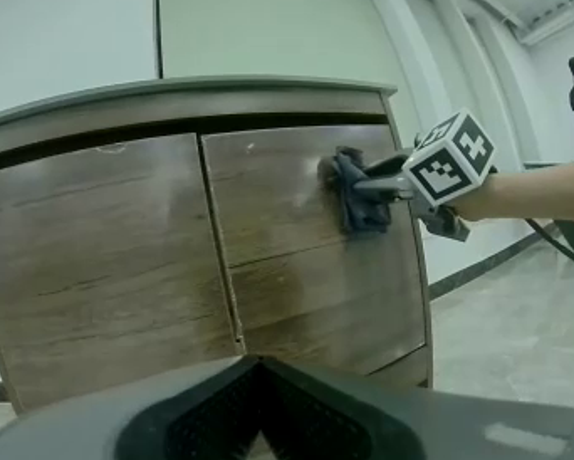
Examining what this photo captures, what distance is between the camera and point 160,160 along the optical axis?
32.6 centimetres

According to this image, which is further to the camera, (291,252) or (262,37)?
(262,37)

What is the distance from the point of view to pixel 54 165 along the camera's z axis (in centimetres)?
26.4

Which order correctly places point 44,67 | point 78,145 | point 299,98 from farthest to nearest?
point 44,67 > point 299,98 > point 78,145

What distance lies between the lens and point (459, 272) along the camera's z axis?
1283mm

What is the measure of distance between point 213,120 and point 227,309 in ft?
0.945

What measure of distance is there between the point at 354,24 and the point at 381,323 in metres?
1.829

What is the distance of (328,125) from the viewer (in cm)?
43.0

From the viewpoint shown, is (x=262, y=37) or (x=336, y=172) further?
(x=262, y=37)

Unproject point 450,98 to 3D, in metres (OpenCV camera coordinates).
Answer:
(1.288, -1.010, 1.701)

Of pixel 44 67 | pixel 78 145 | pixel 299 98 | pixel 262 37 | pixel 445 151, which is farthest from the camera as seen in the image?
pixel 262 37

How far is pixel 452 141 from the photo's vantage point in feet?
0.774

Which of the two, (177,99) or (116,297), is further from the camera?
(177,99)

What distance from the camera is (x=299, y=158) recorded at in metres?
0.403

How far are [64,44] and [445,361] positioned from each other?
1.867 meters

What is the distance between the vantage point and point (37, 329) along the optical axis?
238mm

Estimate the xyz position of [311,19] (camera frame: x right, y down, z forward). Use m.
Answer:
(0.183, -1.275, 1.289)

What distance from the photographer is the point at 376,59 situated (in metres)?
1.437

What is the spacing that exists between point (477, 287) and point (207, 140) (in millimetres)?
1497

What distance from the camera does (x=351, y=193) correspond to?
0.404m

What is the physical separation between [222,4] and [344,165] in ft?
4.665

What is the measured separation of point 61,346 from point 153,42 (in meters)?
1.154

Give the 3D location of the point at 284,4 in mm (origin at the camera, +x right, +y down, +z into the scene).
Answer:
(26, -1359, 1235)
